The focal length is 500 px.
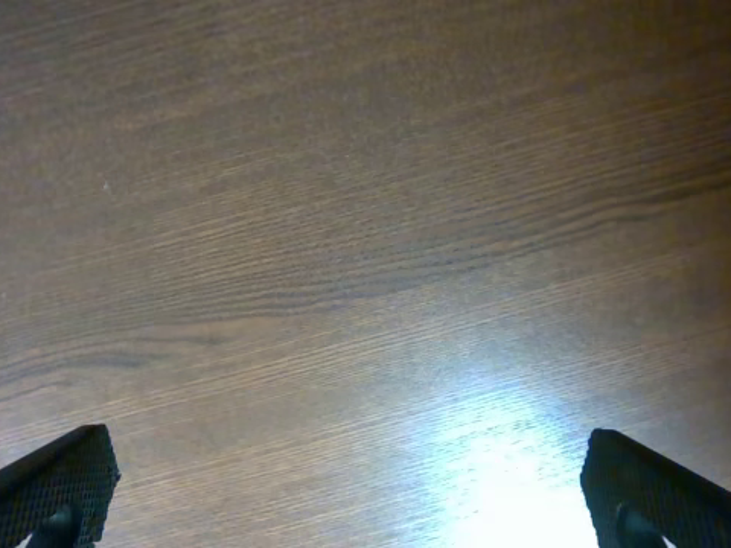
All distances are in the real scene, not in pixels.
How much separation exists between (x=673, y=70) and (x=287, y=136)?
0.235 meters

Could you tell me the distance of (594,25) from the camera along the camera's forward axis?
0.295 meters

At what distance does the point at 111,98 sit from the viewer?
276 mm

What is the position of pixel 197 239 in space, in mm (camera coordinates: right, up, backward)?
(-99, 20, -288)

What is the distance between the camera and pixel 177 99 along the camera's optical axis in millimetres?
279

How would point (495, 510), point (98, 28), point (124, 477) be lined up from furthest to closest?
point (495, 510) → point (124, 477) → point (98, 28)

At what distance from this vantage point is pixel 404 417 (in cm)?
30.8

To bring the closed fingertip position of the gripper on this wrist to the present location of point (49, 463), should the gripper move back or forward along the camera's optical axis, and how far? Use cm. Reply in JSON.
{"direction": "back", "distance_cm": 2.1}

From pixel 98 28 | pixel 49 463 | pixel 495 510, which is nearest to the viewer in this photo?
pixel 49 463

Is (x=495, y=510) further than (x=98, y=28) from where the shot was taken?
Yes

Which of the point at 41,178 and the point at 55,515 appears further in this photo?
the point at 41,178

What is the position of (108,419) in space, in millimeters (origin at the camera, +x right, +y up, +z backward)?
(-156, -89, -294)

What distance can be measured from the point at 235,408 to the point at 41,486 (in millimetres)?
235

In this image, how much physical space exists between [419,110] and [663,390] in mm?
234

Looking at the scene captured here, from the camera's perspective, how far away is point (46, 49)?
27.0cm

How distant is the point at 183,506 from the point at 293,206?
0.198 m

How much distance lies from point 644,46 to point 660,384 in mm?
208

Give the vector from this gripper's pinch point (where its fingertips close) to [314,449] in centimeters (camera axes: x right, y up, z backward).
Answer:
(-2.8, -7.5, -21.1)

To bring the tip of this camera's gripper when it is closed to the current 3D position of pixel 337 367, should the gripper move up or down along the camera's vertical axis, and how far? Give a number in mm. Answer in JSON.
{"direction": "down", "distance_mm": 23}

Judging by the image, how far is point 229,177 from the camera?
0.286 m

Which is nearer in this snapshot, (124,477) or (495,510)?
(124,477)

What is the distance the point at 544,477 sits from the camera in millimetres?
319

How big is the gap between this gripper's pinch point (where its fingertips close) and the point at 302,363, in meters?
0.209

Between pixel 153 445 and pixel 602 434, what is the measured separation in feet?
0.917

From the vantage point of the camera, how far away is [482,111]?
29.4 cm

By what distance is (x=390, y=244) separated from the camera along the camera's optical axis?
297mm

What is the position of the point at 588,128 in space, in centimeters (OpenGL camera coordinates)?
(13.4, 8.7, -30.1)
